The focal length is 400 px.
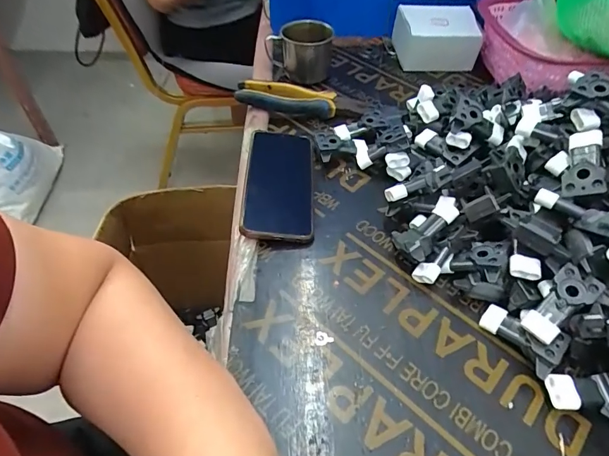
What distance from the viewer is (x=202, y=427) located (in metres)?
0.266

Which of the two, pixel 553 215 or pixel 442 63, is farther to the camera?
pixel 442 63

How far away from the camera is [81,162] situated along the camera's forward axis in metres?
1.611

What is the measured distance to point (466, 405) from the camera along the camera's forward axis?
0.321m

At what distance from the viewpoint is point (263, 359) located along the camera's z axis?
0.345 metres

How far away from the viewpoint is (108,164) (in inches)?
62.97

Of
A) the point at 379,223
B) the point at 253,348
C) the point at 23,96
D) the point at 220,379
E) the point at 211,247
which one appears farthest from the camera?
the point at 23,96

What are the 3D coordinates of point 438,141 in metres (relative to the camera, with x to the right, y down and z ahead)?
(0.158, -0.102, 0.472)

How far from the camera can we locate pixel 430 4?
2.168 feet

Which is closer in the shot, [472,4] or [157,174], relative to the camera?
[472,4]

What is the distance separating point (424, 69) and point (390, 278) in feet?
1.313

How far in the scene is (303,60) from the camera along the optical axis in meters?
0.617

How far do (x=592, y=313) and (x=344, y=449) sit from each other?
0.223 metres

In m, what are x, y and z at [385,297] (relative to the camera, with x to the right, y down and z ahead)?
(0.077, 0.066, 0.384)

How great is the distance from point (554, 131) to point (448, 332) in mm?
224

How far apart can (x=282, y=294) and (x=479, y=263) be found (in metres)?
0.183

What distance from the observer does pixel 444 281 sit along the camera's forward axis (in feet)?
1.283

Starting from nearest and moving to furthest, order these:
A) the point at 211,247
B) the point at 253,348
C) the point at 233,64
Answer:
the point at 253,348 → the point at 211,247 → the point at 233,64

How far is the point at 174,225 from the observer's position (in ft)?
2.559

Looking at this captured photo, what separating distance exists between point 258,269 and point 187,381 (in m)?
0.138

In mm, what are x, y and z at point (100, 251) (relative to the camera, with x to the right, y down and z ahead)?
(-173, 20, 351)

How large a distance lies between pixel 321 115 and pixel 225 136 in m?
0.861
